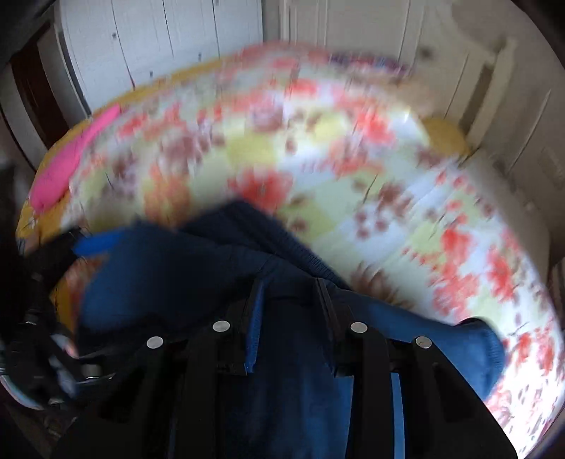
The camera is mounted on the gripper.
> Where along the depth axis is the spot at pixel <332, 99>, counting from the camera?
Depth: 279 mm.
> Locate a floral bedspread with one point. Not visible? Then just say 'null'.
<353, 159>
